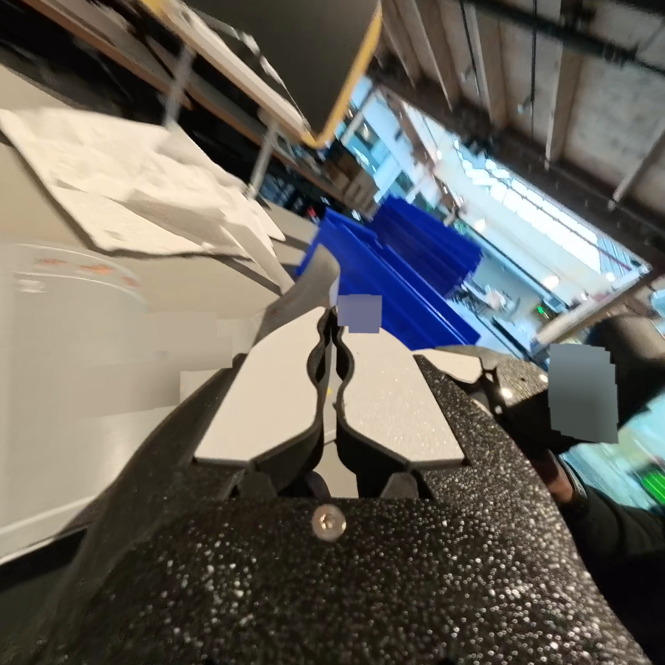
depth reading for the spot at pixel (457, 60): 4.9 meters
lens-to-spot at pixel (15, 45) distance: 1.2 meters
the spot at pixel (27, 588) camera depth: 0.1 meters
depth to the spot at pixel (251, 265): 0.4 meters
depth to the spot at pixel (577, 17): 2.7 meters
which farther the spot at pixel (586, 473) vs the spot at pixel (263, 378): The spot at pixel (586, 473)
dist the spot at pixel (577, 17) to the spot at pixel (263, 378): 4.6 meters
